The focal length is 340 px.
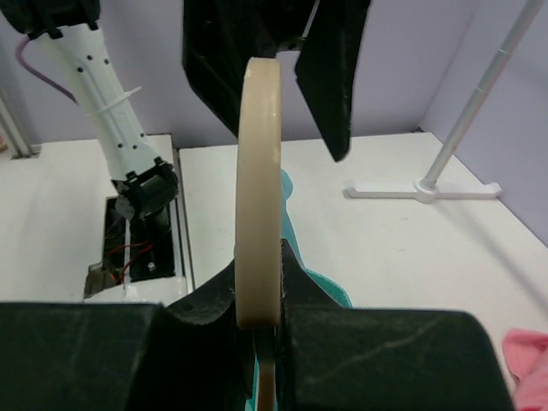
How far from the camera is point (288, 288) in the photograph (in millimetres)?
88

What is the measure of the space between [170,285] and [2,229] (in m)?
0.319

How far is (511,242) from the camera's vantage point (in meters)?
0.679

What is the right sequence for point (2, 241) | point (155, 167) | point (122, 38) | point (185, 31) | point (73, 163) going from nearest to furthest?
point (185, 31), point (155, 167), point (2, 241), point (122, 38), point (73, 163)

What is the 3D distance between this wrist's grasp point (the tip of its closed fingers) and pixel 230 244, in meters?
0.463

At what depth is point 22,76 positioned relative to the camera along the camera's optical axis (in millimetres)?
642

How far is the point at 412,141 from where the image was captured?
91.1cm

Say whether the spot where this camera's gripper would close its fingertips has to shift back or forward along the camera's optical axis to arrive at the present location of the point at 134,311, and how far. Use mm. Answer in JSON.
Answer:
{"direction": "back", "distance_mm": 116}

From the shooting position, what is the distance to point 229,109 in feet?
0.619

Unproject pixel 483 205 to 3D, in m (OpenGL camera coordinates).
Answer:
(0.458, -0.004, -0.755)

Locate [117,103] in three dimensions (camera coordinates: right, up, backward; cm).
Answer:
(-21.6, 13.2, -44.0)

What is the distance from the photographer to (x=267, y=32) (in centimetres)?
19.4

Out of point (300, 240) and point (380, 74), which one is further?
point (380, 74)

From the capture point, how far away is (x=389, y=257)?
2.030 feet

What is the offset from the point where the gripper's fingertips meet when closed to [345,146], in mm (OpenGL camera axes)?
(43, 51, -44)

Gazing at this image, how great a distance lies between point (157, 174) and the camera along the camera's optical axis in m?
0.501

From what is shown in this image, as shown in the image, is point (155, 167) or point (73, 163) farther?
point (73, 163)

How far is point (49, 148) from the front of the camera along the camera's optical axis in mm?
730

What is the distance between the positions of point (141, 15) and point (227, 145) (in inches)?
12.38

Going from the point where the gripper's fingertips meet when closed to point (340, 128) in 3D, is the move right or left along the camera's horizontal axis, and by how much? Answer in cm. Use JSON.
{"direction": "right", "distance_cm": 3.9}

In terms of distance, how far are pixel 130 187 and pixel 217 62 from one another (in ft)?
1.143

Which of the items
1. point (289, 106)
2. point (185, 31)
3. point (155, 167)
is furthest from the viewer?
point (289, 106)

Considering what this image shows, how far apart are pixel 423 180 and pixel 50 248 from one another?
0.728 metres

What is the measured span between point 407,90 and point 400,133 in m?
0.141

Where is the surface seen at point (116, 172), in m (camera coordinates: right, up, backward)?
(-0.233, 0.043, -0.474)

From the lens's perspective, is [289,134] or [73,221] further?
[289,134]

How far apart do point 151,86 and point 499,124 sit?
782mm
